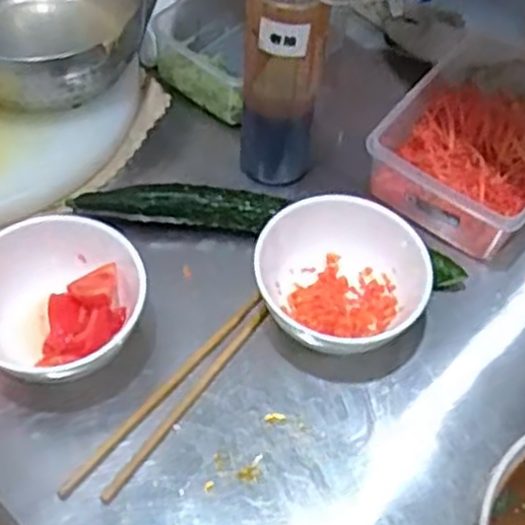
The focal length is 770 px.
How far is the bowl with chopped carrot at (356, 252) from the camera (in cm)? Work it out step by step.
Opposite edges: (254, 275), (433, 275)
Physical size ≈ 14.7 cm
Size in the image = 433 − 254 = 179 px
Depth = focal length × physical size ÷ size in the image = 770 × 14.7 ÷ 179 = 63.2 cm
